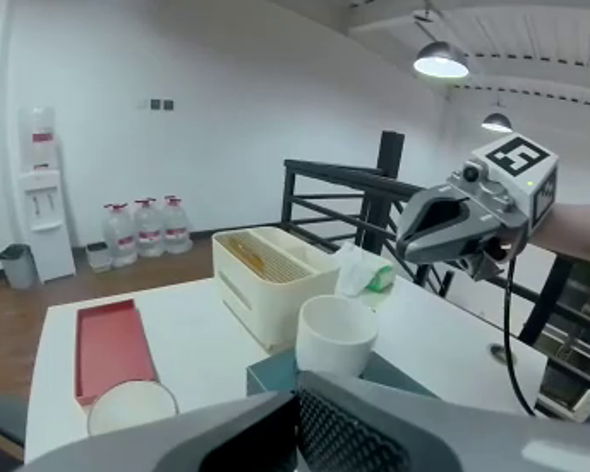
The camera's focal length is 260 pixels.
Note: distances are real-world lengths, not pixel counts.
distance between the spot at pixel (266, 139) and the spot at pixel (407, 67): 2.51 m.
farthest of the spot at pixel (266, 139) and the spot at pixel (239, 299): The spot at pixel (266, 139).
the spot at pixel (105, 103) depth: 1.75 m.
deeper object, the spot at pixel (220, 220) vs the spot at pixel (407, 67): The spot at pixel (407, 67).
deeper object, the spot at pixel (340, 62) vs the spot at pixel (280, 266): The spot at pixel (340, 62).
